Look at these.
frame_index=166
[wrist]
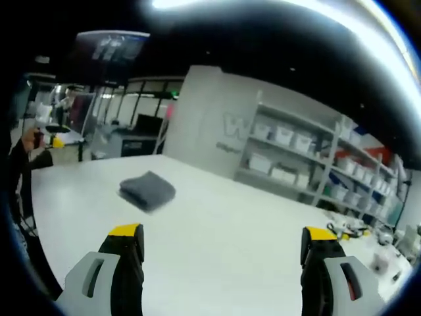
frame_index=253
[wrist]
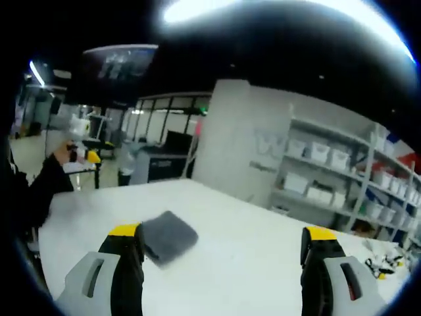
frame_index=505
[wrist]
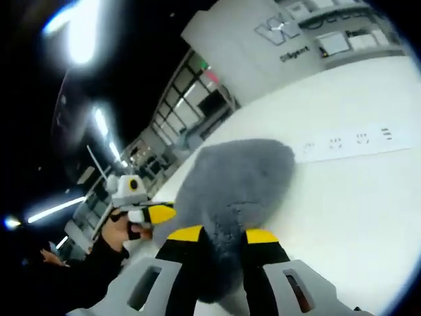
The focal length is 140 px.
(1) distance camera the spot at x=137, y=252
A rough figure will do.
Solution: Roughly 10 inches
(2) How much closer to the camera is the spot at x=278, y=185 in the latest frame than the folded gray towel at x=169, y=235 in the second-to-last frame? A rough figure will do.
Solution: 9 inches
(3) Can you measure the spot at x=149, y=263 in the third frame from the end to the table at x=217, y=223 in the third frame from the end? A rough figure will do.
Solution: Roughly 12 inches
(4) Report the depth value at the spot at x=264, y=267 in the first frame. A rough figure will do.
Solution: Roughly 12 inches
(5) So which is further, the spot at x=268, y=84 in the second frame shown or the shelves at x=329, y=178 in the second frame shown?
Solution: The spot at x=268, y=84 in the second frame shown
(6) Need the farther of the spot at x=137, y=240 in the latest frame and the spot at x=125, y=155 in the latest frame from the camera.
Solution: The spot at x=125, y=155 in the latest frame
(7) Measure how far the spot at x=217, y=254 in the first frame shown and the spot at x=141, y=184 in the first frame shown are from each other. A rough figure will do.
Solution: Roughly 14 inches
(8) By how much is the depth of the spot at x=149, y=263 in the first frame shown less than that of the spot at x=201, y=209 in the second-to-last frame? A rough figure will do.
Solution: 20 inches
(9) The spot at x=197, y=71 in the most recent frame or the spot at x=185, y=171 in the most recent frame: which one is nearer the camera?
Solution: The spot at x=185, y=171 in the most recent frame
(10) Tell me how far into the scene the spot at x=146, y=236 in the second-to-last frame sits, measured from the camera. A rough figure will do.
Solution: Roughly 13 inches
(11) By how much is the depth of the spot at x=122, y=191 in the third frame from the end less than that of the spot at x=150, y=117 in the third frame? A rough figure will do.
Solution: 178 inches
